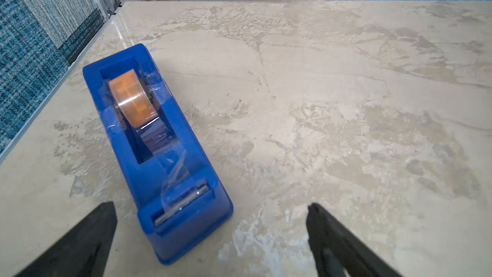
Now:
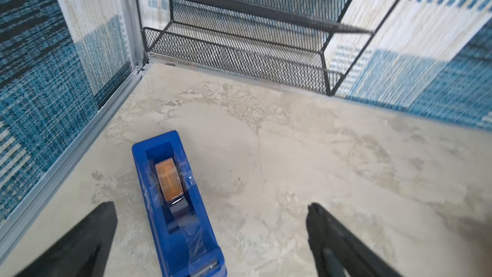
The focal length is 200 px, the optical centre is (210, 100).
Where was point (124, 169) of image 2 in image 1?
[93, 113]
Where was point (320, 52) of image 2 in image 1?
out of view
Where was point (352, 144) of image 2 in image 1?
[383, 40]
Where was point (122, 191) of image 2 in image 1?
[92, 137]
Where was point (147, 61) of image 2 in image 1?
[119, 4]
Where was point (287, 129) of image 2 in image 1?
[295, 39]
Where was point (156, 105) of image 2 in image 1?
[130, 42]
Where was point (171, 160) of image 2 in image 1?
[132, 72]
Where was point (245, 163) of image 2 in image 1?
[246, 83]
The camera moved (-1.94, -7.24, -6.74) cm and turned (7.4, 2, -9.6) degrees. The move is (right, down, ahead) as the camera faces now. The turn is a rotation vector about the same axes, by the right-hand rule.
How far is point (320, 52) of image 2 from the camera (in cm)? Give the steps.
Match in image 1: out of view, so can't triangulate
Depth by eye ≈ 39.2 cm
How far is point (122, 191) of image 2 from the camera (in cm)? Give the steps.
Match in image 1: (92, 137)
Lens distortion: small, but non-square pixels can throw off triangulation
Depth by eye ≈ 26.5 cm
